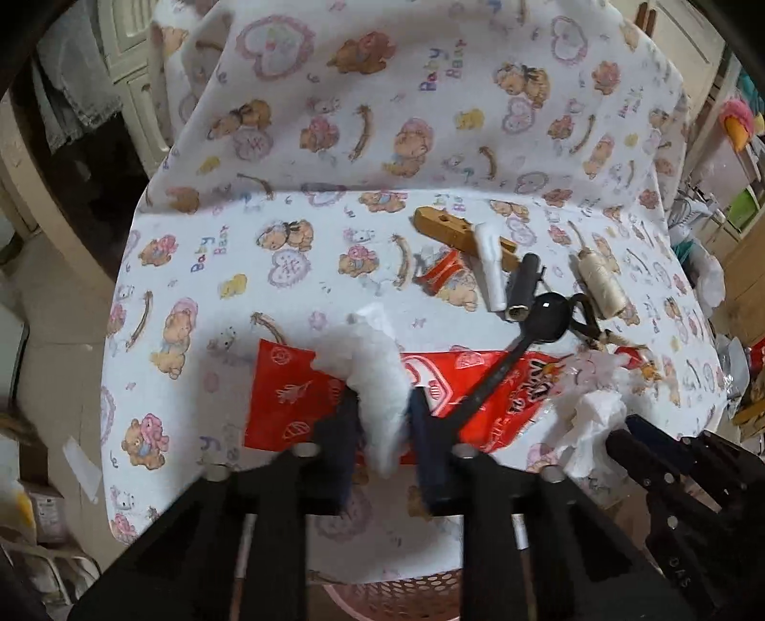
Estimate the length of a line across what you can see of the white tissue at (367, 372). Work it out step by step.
Real span ≈ 5.1 cm
Endpoints: (341, 326), (404, 437)
Apparent span = sqrt((404 - 341)^2 + (437 - 326)^2) = 128 px
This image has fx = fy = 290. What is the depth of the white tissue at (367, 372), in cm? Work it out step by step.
Depth = focal length * real span / apparent span = 290 * 5.1 / 128 = 11.6 cm
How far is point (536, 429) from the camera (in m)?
0.13
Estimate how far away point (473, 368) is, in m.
0.14
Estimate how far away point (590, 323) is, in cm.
15.9
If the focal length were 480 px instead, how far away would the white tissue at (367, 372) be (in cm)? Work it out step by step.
Depth = focal length * real span / apparent span = 480 * 5.1 / 128 = 19.1 cm
